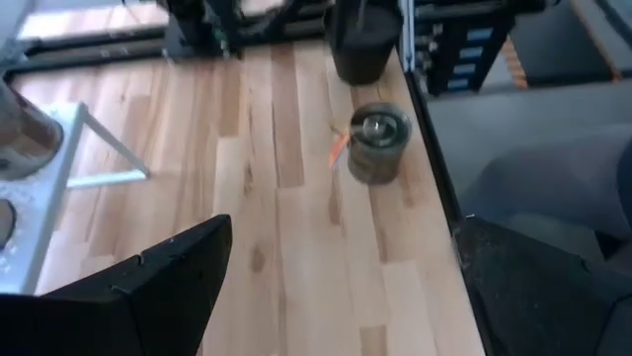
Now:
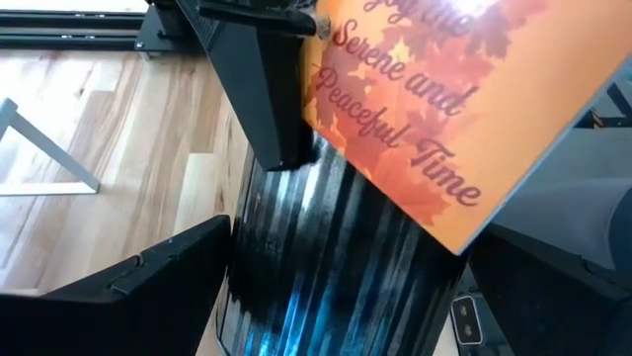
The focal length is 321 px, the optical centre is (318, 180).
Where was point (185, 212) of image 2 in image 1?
[220, 188]
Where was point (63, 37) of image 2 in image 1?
[102, 54]
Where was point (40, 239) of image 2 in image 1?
[110, 219]
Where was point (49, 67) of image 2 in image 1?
[94, 81]
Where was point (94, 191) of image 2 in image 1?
[145, 177]
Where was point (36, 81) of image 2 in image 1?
[86, 94]
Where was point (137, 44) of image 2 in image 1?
[163, 51]
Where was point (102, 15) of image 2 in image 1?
[131, 33]
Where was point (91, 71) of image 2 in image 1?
[128, 80]
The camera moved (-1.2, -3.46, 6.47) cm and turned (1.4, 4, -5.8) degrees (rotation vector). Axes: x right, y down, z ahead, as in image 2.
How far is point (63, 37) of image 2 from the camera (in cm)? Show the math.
In image 1: (102, 54)
Lens distortion: small
Corrected for the turn = (102, 54) rotated by (-1.4, -4, 5.8) degrees = (85, 34)
Shift in x = 85 − 63 = 22 px
Pixels from centre = 85 − 318 = -233 px
Depth = (focal length × move right − pixels from centre × move ahead) / shift = (321 × (-1.2) − (-233) × 6.47) / 22 = (-385.2 − (-1507.51)) / 22 = 1122.31 / 22 = 51.0 cm
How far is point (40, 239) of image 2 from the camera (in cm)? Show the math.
In image 1: (110, 219)
Lens distortion: small
Corrected for the turn = (110, 219) rotated by (-1.4, -4, 5.8) degrees = (73, 206)
Shift in x = 73 − 40 = 33 px
Pixels from centre = 73 − 318 = -245 px
Depth = (focal length × move right − pixels from centre × move ahead) / shift = (321 × (-1.2) − (-245) × 6.47) / 33 = (-385.2 − (-1585.15)) / 33 = 1199.95 / 33 = 36.4 cm
